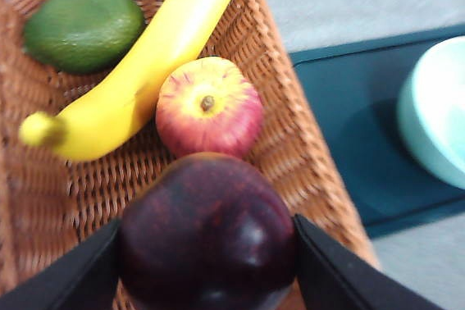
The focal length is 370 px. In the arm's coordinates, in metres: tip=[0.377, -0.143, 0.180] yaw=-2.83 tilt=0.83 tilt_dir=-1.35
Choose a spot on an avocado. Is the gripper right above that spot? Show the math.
Avocado: at (84, 27)
Spot straight below the gripper: (211, 226)
Error right in the image ≈ -0.078 m
Error up in the image ≈ 0.151 m
Image right, in the arm's axes = (cos(yaw), sin(yaw)) = (cos(-2.83), sin(-2.83)) = (-0.952, -0.307)
Image up, in the arm's axes = (-sin(yaw), cos(yaw)) = (0.307, -0.952)
Move = error right × image right + error up × image up = -0.078 × (-0.952, -0.307) + 0.151 × (0.307, -0.952) = (0.121, -0.120) m
Goal = tip + move = (0.377, -0.143) + (0.121, -0.120) = (0.498, -0.263) m
Distance to move = √(0.121² + (-0.120)²) = 0.170 m
Lined up (within 0.02 m)? 0.170 ≥ 0.02, so no
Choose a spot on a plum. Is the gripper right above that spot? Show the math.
Plum: at (208, 243)
Spot straight below the gripper: (211, 226)
Error right in the image ≈ -0.003 m
Error up in the image ≈ -0.010 m
Image right, in the arm's axes = (cos(yaw), sin(yaw)) = (cos(-2.83), sin(-2.83)) = (-0.952, -0.307)
Image up, in the arm's axes = (-sin(yaw), cos(yaw)) = (0.307, -0.952)
Move = error right × image right + error up × image up = -0.003 × (-0.952, -0.307) + (-0.010) × (0.307, -0.952) = (0.000, 0.010) m
Goal = tip + move = (0.377, -0.143) + (0.000, 0.010) = (0.377, -0.133) m
Distance to move = √(0.000² + 0.010²) = 0.010 m
Lined up (within 0.02 m)? 0.010 < 0.02, so yes
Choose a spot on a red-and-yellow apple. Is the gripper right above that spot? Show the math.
Red-and-yellow apple: at (208, 107)
Spot straight below the gripper: (211, 226)
Error right in the image ≈ 0.005 m
Error up in the image ≈ 0.089 m
Image right, in the arm's axes = (cos(yaw), sin(yaw)) = (cos(-2.83), sin(-2.83)) = (-0.952, -0.307)
Image up, in the arm's axes = (-sin(yaw), cos(yaw)) = (0.307, -0.952)
Move = error right × image right + error up × image up = 0.005 × (-0.952, -0.307) + 0.089 × (0.307, -0.952) = (0.023, -0.086) m
Goal = tip + move = (0.377, -0.143) + (0.023, -0.086) = (0.400, -0.229) m
Distance to move = √(0.023² + (-0.086)²) = 0.089 m
Lined up (within 0.02 m)? 0.089 ≥ 0.02, so no
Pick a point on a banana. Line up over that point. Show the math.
Banana: at (141, 63)
Spot straight below the gripper: (211, 226)
Error right in the image ≈ -0.038 m
Error up in the image ≈ 0.130 m
Image right, in the arm's axes = (cos(yaw), sin(yaw)) = (cos(-2.83), sin(-2.83)) = (-0.952, -0.307)
Image up, in the arm's axes = (-sin(yaw), cos(yaw)) = (0.307, -0.952)
Move = error right × image right + error up × image up = -0.038 × (-0.952, -0.307) + 0.130 × (0.307, -0.952) = (0.076, -0.112) m
Goal = tip + move = (0.377, -0.143) + (0.076, -0.112) = (0.453, -0.255) m
Distance to move = √(0.076² + (-0.112)²) = 0.135 m
Lined up to begin with (within 0.02 m)? 0.135 ≥ 0.02, so no
